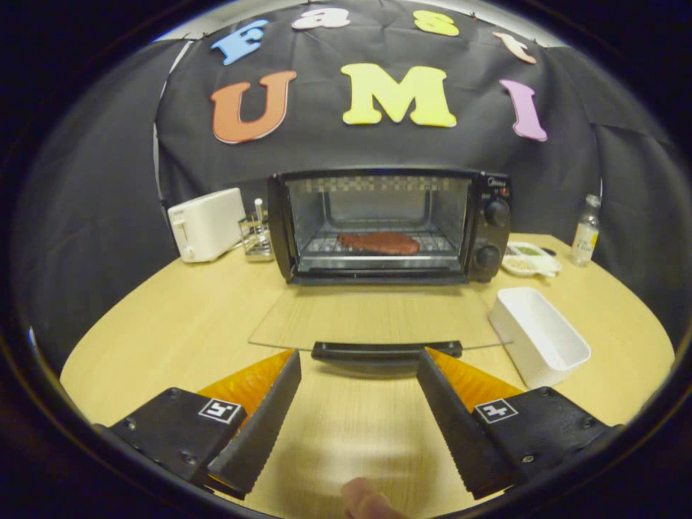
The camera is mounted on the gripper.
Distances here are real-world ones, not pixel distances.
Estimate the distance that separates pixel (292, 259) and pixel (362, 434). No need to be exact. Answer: 11 in
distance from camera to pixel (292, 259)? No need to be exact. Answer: 13 in
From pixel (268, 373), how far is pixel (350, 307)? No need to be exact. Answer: 8 in
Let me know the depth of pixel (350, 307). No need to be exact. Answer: 12 in
